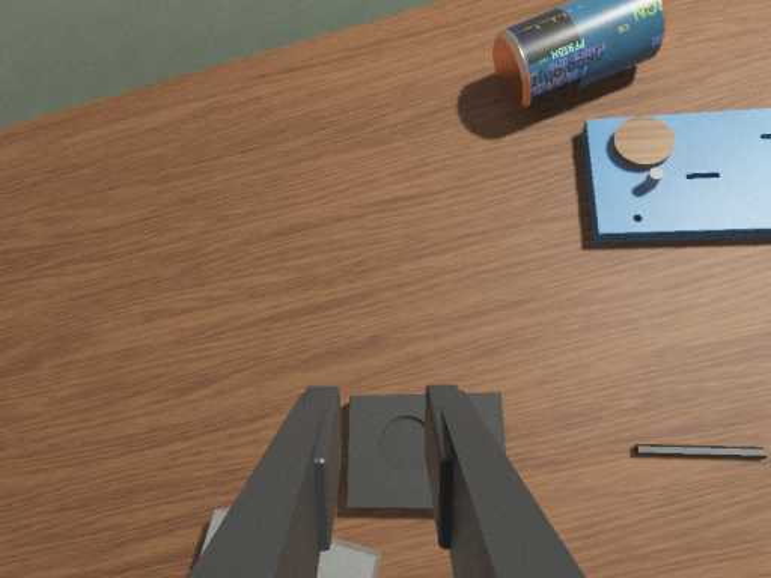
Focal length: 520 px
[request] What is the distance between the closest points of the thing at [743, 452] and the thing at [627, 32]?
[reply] About 10.7 inches.
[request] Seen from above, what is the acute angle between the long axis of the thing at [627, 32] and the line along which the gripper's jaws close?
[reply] About 19 deg.
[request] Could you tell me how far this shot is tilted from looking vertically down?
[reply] About 22 deg.
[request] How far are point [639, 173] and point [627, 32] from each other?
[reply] About 4.3 inches.
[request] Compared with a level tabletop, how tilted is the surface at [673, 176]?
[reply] About 0 deg.
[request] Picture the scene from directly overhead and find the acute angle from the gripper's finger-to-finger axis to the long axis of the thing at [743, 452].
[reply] About 3 deg.
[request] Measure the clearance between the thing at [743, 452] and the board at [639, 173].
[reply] About 5.9 inches.
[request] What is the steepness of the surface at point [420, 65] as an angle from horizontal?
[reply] About 0 deg.
